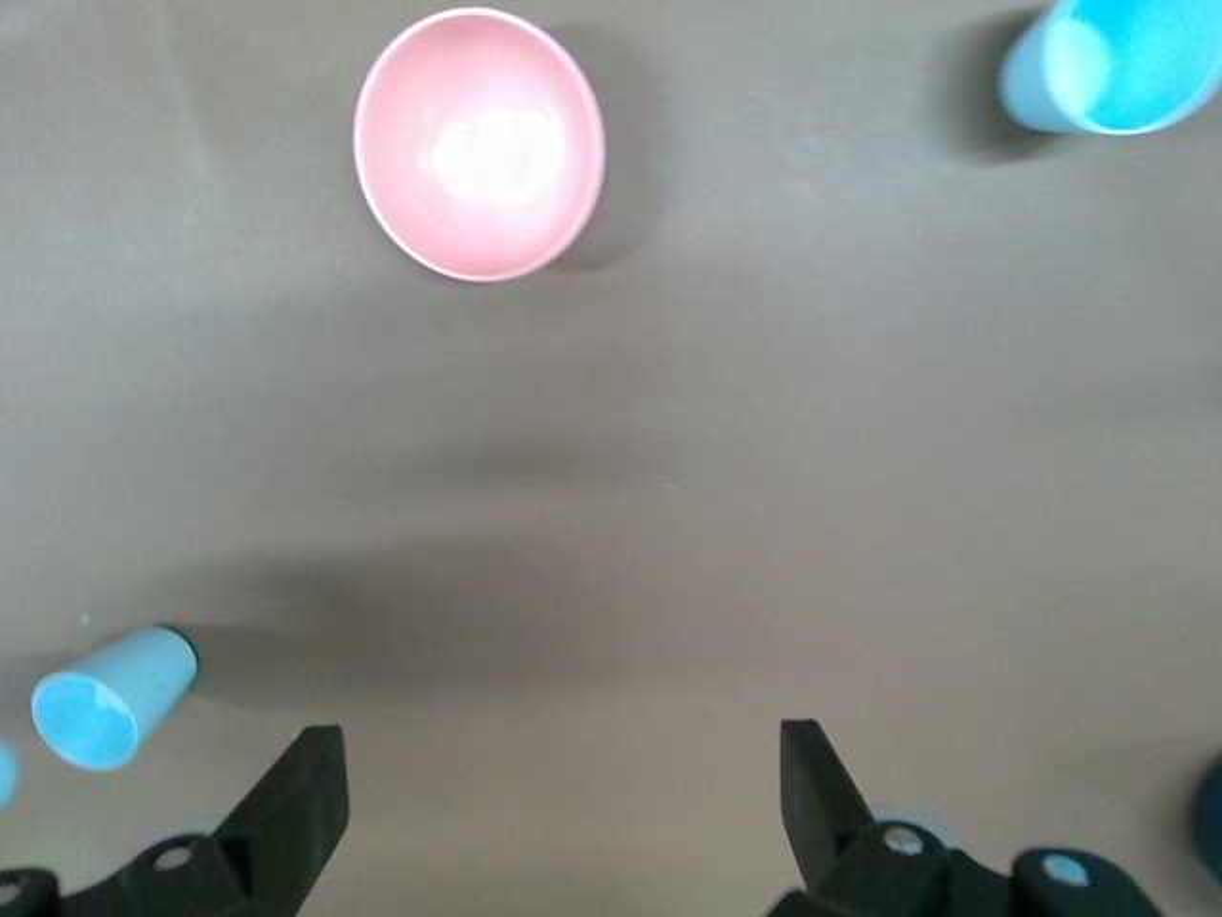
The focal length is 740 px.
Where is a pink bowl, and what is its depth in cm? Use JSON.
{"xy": [478, 146], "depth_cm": 42.6}
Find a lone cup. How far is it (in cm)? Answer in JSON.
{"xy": [1108, 62], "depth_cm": 38.5}
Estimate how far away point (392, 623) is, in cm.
55.3
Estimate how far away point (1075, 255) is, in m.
0.42
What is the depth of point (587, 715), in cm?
56.0
